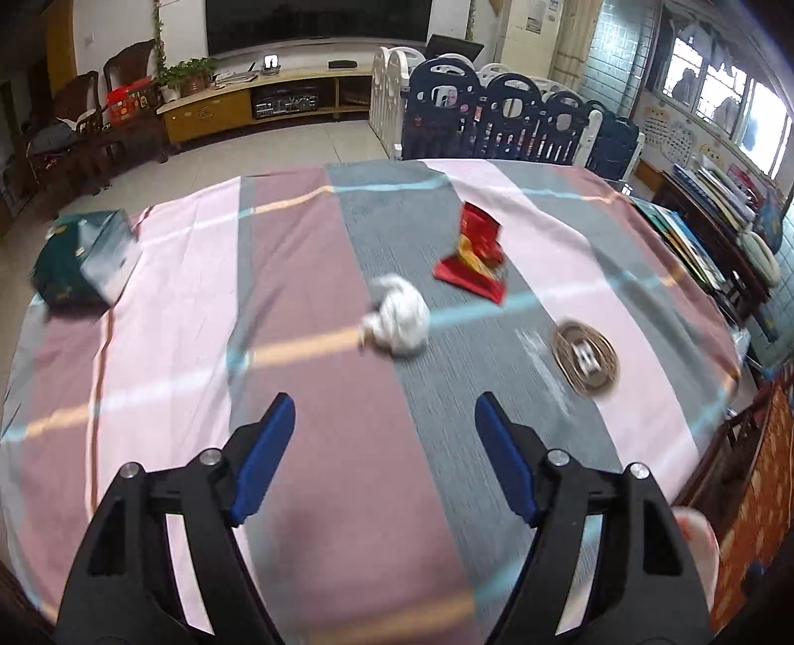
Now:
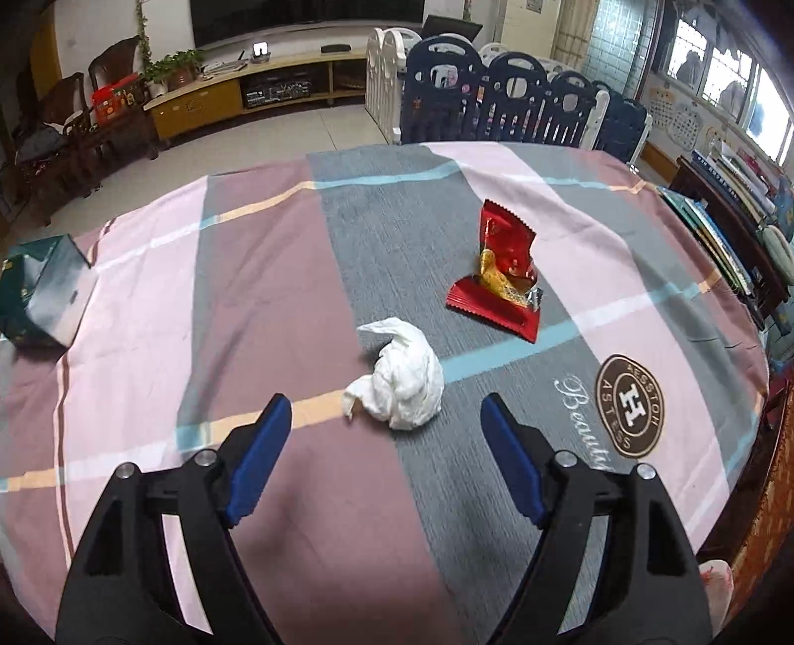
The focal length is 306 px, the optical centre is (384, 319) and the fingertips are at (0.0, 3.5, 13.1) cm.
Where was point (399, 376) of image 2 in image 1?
[399, 310]
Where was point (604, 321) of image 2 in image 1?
[562, 295]
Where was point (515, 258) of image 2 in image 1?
[486, 244]
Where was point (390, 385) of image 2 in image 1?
[392, 316]
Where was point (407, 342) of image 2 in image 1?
[404, 289]
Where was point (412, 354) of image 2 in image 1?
[407, 297]
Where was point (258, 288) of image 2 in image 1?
[291, 261]
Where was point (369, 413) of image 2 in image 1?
[377, 340]
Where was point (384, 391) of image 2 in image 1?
[388, 320]
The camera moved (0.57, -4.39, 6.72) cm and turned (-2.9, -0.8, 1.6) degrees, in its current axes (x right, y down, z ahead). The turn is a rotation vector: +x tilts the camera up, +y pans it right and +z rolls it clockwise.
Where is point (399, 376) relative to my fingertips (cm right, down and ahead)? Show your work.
In image 1: (399, 310)
Lens distortion: small
Without the rotation = (399, 310) rotated by (2.9, 0.8, -1.6) degrees = (403, 294)
Shift in y = 294 - 376 = -82 px
Pixels from centre = 294 - 319 = -25 px
Depth = (focal length · move down - pixels from centre · move ahead) / shift = (306 · (-4.39) - (-25) · 6.72) / (-82) = (-1343.34 - (-168)) / (-82) = -1175.34 / (-82) = 14.3 cm
Right of the camera = (x - centre x) · depth / focal length = (399 - 384) · 14.3 / 306 = 0.7 cm
Down from the camera = (y - centre y) · depth / focal length = (376 - 319) · 14.3 / 306 = 2.7 cm
From the fingertips = (right, down, depth) - fingertips = (0.7, 2.7, 14.3) - (0.0, 3.5, 13.1) = (0.7, -0.8, 1.2) cm
Would the fingertips close on that exact spot? maybe
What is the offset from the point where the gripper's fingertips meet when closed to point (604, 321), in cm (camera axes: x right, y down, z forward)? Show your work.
In image 1: (562, 295)
Lens distortion: too large to triangulate
Depth by eye ≈ 20.2 cm
Right of the camera ≈ 17.9 cm
Down from the camera ≈ 0.2 cm
From the fingertips = (right, down, depth) - fingertips = (17.9, 0.2, 20.2) - (0.0, 3.5, 13.1) = (17.9, -3.3, 7.1) cm
Would the fingertips close on that exact spot? no
